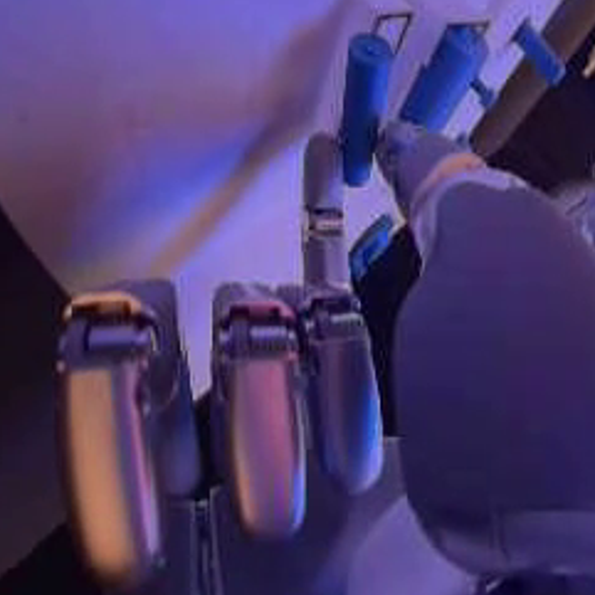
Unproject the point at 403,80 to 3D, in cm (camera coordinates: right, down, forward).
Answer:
(4.3, -7.4, 12.4)

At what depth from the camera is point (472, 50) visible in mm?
106

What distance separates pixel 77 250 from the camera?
0.342 ft

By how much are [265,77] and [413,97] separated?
0.070 m

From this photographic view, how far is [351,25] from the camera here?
0.102 meters

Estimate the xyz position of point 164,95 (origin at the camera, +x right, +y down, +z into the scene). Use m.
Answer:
(-0.039, -0.043, 0.084)

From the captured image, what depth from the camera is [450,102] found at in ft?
0.413

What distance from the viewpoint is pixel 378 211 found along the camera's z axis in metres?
0.318

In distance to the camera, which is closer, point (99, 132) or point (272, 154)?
point (99, 132)

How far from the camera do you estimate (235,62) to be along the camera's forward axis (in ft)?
0.297

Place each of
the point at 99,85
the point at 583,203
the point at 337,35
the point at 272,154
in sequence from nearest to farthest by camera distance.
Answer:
the point at 99,85 → the point at 337,35 → the point at 272,154 → the point at 583,203

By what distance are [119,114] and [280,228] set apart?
12.1 centimetres

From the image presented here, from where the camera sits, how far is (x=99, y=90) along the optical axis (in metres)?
0.071

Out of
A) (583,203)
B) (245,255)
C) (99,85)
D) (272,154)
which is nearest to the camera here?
(99,85)

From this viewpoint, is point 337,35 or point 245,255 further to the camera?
point 245,255

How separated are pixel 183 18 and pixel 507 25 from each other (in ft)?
0.706

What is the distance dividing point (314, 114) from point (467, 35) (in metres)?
0.071

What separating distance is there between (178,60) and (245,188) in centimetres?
6.6

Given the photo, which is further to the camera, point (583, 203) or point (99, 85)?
point (583, 203)

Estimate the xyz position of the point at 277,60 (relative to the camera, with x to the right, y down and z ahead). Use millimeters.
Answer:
(-9, -61, 99)

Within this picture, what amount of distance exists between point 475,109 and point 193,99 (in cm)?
27.6

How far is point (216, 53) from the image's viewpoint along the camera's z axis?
84 mm

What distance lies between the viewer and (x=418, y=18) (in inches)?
3.81
